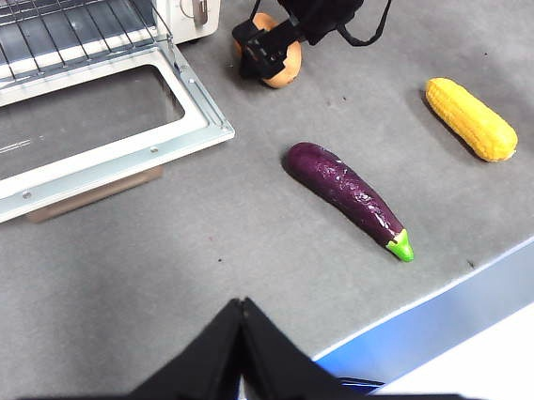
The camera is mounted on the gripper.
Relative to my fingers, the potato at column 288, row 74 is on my right.
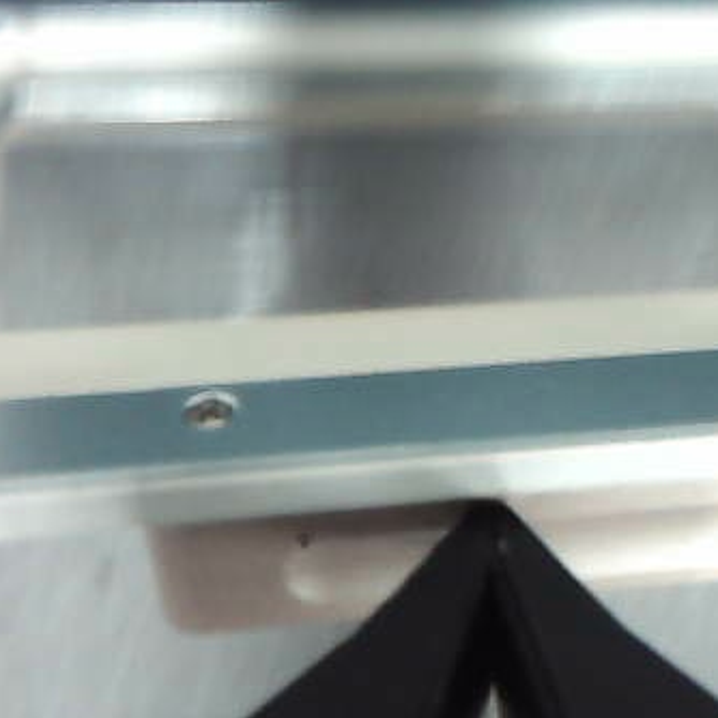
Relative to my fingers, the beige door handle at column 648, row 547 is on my right.
